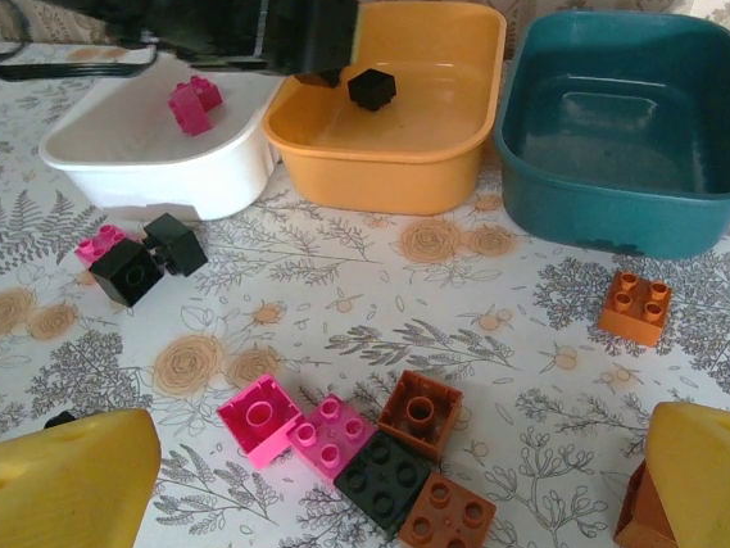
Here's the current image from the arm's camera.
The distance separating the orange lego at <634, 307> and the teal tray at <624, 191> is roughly 0.064 m.
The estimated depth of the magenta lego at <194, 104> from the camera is 0.453 m.
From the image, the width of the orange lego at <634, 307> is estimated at 0.032 m.
